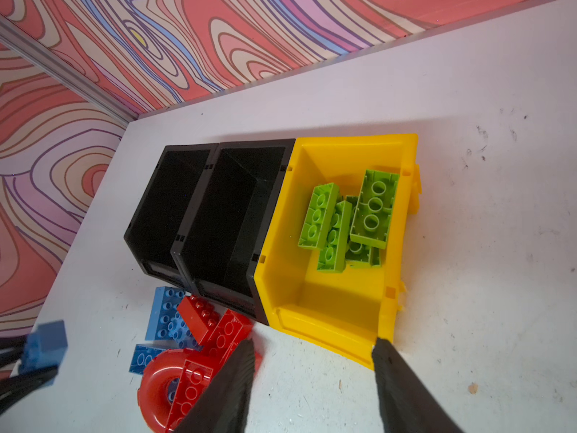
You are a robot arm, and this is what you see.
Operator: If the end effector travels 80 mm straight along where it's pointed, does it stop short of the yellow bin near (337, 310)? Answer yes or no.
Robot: yes
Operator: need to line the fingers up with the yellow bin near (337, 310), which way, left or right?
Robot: Right, that's it.
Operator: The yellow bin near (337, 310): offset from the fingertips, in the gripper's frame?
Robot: Shift 22 mm right, 111 mm down and 126 mm forward.
